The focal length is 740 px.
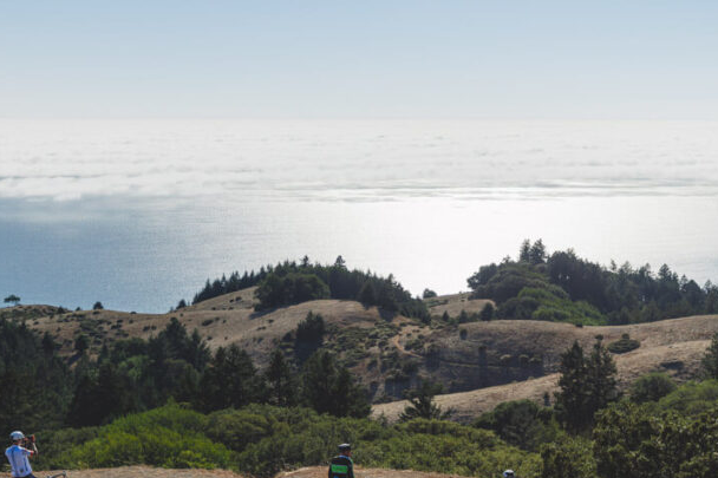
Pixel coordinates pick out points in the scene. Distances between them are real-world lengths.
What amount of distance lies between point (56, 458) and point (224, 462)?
472 inches

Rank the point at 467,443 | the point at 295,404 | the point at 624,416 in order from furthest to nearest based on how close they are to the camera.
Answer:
1. the point at 295,404
2. the point at 467,443
3. the point at 624,416

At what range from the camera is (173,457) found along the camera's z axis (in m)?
30.4

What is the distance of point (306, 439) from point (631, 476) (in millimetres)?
13173

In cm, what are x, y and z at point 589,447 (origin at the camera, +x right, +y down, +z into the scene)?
(1093, 1008, 3604)

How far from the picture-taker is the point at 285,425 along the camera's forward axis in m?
39.1

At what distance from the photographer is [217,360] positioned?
69350 mm

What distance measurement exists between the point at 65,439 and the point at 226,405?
16.0 m

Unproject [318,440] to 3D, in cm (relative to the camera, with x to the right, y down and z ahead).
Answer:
(-180, 886, 3168)

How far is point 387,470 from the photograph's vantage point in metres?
25.6

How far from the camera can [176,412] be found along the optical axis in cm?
4318

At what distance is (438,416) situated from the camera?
7543 cm

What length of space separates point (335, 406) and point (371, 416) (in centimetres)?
1169

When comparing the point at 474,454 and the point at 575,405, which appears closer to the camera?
the point at 474,454

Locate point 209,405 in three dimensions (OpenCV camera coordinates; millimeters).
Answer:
(-12975, 14511, 62172)

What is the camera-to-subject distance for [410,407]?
76297 mm

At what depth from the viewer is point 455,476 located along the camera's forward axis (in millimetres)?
24656

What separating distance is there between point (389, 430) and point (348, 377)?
25.6m

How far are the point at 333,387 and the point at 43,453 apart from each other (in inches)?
1002

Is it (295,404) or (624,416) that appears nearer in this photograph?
(624,416)

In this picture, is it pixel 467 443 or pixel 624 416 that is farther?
pixel 467 443

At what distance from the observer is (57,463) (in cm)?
3364

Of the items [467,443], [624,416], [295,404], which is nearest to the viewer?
[624,416]
